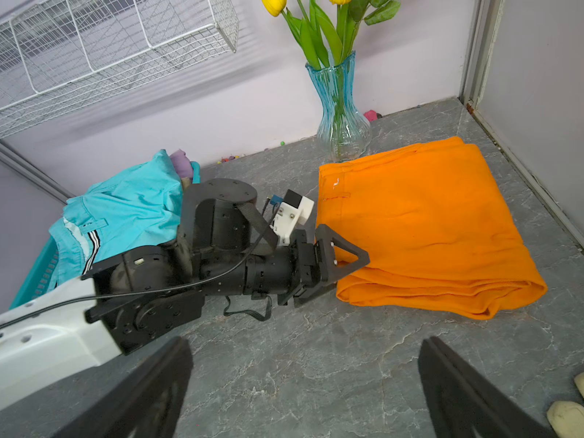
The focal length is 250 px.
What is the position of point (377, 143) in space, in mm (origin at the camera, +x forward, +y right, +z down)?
(552, 197, -161)

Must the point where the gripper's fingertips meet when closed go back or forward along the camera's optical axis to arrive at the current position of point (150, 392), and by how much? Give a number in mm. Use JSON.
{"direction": "back", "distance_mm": 21}

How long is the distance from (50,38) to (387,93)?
722 mm

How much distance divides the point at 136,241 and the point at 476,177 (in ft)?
1.821

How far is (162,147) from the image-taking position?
27.11 inches

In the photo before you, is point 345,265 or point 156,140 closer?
point 345,265

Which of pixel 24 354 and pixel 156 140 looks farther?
pixel 156 140

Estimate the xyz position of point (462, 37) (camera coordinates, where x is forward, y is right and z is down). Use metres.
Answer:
(0.515, 0.369, -0.368)

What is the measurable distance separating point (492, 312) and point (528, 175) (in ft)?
0.994

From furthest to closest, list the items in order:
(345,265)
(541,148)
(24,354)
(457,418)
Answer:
(541,148), (345,265), (24,354), (457,418)

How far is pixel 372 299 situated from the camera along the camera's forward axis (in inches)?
13.53

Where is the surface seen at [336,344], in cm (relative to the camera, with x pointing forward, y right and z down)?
(34.1, 6.3, 16.1)

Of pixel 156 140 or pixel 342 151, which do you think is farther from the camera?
pixel 156 140

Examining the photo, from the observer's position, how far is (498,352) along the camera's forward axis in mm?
284

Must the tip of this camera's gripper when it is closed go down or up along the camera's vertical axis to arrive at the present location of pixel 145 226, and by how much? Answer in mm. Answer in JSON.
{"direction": "up", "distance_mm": 39}

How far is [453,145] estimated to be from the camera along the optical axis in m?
0.442

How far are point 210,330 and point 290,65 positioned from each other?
506mm

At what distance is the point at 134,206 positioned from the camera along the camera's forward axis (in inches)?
17.02

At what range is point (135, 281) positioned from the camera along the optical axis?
0.219 m

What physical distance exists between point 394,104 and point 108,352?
0.688 meters

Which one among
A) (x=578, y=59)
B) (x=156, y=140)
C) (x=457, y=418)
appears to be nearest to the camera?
(x=457, y=418)

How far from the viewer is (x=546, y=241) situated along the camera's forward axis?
0.336 m

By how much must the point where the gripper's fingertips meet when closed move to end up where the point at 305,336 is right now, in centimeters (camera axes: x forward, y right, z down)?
(26.4, 1.3, 10.9)

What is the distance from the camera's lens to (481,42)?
50.6 centimetres

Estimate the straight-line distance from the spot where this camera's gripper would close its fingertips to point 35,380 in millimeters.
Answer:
213

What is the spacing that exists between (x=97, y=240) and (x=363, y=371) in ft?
1.521

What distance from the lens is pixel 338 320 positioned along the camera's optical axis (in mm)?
357
